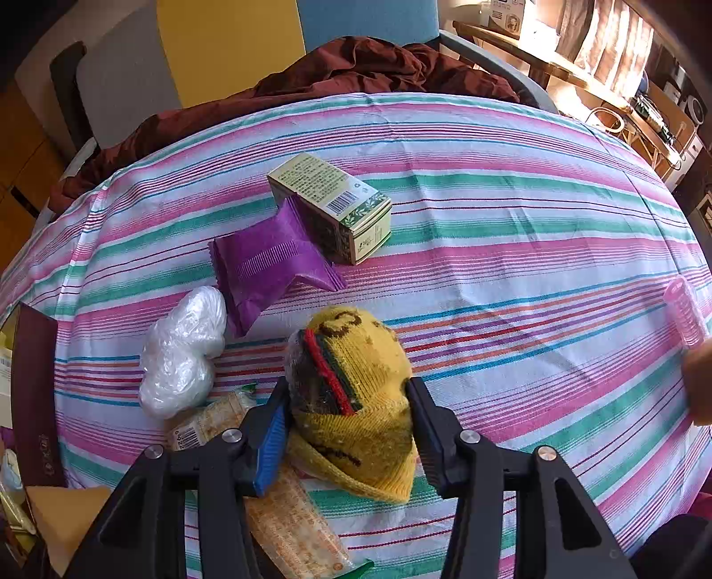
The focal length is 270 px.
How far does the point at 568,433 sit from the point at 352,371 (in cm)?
12.7

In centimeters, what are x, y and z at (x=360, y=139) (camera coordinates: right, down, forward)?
(0.8, -13.9, 19.0)

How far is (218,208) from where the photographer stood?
17.2cm

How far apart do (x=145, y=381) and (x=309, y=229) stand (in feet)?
0.373

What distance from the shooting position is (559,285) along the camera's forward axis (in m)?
0.135

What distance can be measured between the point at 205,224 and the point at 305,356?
140 millimetres

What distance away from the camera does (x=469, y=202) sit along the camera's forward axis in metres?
0.160

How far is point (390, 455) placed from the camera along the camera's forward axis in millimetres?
87

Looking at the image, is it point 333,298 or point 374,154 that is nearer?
point 333,298

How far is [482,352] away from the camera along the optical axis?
0.125 m

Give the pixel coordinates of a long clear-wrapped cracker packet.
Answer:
[293,530]

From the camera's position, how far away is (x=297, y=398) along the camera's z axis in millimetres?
92

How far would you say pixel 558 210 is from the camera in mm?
156

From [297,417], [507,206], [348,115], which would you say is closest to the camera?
[297,417]

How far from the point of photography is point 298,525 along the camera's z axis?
0.274 ft

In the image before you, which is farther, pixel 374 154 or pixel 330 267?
pixel 374 154

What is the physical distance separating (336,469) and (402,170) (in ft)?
0.602

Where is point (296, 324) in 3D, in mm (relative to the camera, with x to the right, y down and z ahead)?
(-27, 7, 136)

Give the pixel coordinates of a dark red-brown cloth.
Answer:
(356, 62)

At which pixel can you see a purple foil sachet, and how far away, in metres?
(266, 263), 0.116 metres
